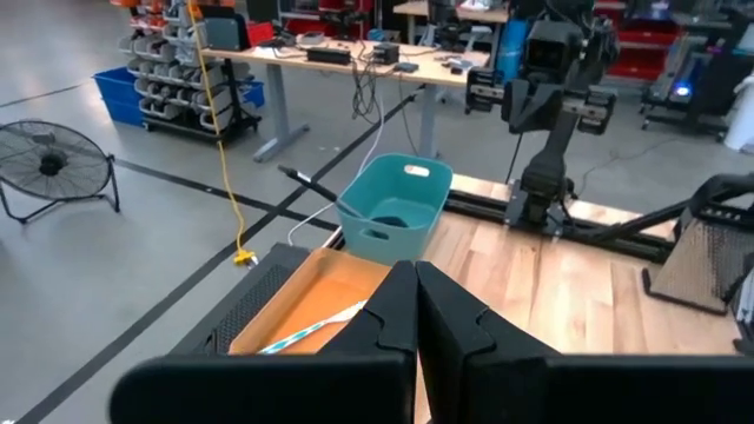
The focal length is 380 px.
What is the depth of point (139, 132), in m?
3.282
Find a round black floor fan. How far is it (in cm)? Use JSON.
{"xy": [55, 166], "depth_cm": 216.8}
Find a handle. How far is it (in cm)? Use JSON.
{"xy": [312, 329], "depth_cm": 63.1}
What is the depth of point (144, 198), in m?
2.471
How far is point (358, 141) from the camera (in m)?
3.214
